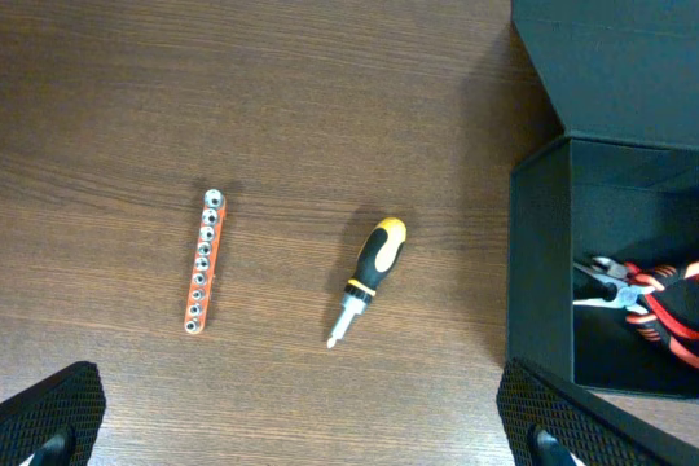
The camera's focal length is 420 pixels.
Which lateral direction in the image, right or left, should the screwdriver at (x=382, y=247) be shifted to align with the gripper?
A) left
B) right

A)

If you use the screwdriver at (x=382, y=247) as a reference, is the pliers at (x=637, y=282) on the left or the right in the photo?
A) left
B) right

B)

